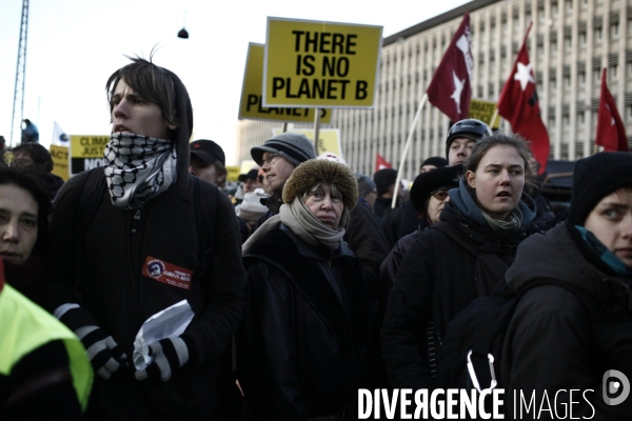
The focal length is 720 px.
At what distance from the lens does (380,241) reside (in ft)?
14.0

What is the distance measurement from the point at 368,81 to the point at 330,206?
10.3 ft

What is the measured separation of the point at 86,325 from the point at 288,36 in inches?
170

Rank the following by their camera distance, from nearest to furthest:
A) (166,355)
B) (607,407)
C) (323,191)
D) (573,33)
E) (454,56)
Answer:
(607,407)
(166,355)
(323,191)
(454,56)
(573,33)

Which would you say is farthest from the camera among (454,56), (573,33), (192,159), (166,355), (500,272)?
(573,33)

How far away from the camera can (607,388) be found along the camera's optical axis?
2004 mm

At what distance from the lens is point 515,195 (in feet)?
10.9

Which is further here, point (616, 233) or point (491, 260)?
point (491, 260)

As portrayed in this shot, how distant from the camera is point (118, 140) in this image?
8.71 ft

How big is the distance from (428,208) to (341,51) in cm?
273

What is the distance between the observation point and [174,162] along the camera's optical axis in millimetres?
2777

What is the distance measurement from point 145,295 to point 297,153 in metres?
2.00

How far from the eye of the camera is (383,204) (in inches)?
358

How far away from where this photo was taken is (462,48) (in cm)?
908

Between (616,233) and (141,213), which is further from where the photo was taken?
(141,213)

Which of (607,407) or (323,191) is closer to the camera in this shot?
(607,407)

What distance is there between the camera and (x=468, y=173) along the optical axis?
11.5ft

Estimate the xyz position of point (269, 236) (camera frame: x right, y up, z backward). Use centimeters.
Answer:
(-23, -13, -351)

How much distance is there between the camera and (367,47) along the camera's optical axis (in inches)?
258

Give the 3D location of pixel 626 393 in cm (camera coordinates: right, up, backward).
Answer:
(85, -50, -196)

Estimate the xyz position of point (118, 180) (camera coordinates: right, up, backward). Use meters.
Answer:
(-0.71, 0.11, -2.60)

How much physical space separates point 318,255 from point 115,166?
1.19m

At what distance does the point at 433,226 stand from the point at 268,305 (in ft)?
2.75
